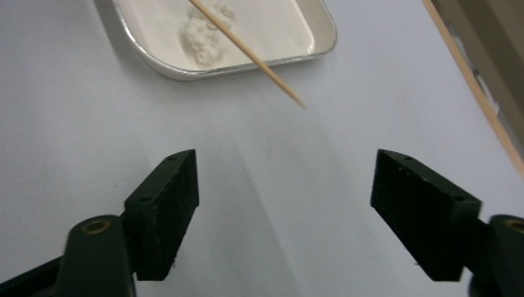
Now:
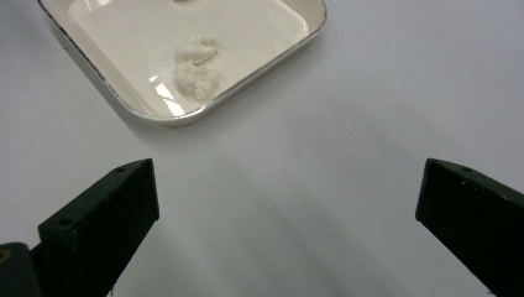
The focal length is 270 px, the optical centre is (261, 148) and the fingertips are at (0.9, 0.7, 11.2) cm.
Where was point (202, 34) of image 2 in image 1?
[224, 3]
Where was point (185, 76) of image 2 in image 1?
[197, 34]
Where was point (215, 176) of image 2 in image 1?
[189, 141]
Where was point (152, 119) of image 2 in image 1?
[151, 58]
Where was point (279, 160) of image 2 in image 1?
[252, 151]
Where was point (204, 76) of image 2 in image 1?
[214, 42]
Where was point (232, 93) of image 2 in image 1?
[234, 72]
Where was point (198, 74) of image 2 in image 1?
[209, 38]
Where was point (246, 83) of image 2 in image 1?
[250, 69]
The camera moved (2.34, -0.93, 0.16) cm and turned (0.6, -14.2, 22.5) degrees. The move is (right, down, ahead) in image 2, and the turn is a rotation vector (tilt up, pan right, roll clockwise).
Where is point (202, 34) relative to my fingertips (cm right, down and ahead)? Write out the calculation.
In image 1: (224, 3)
Lens distortion: small
Corrected for the turn = (224, 3) rotated by (-0.6, 14.2, -22.5) degrees = (239, 22)
Parallax in x = 239 - 202 = 37 px
Pixels from centre = 239 - 261 = -22 px
Depth = (focal length · move right - pixels from centre · move ahead) / parallax = (270 · 2.34 - (-22) · 0.16) / 37 = (631.8 - (-3.52)) / 37 = 635.32 / 37 = 17.2 cm
Right of the camera = (x - centre x) · depth / focal length = (202 - 261) · 17.2 / 270 = -3.8 cm
Down from the camera = (y - centre y) · depth / focal length = (34 - 148) · 17.2 / 270 = -7.3 cm
Offset = (right, down, depth) - fingertips = (-3.8, -7.3, 17.2) - (0.9, 0.7, 11.2) = (-4.7, -8.0, 6.0) cm
Would closing now pinch that exact spot? no
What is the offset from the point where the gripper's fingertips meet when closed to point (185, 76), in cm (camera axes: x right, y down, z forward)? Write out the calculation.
In image 1: (197, 34)
Lens distortion: small
Corrected for the turn = (197, 34) rotated by (-0.6, 14.2, -22.5) degrees = (228, 61)
Parallax in x = 228 - 185 = 43 px
Pixels from centre = 228 - 261 = -33 px
Depth = (focal length · move right - pixels from centre · move ahead) / parallax = (270 · 2.34 - (-33) · 0.16) / 43 = (631.8 - (-5.28)) / 43 = 637.08 / 43 = 14.8 cm
Right of the camera = (x - centre x) · depth / focal length = (185 - 261) · 14.8 / 270 = -4.2 cm
Down from the camera = (y - centre y) · depth / focal length = (76 - 148) · 14.8 / 270 = -3.9 cm
Offset = (right, down, depth) - fingertips = (-4.2, -3.9, 14.8) - (0.9, 0.7, 11.2) = (-5.1, -4.6, 3.6) cm
Would closing now pinch that exact spot? no
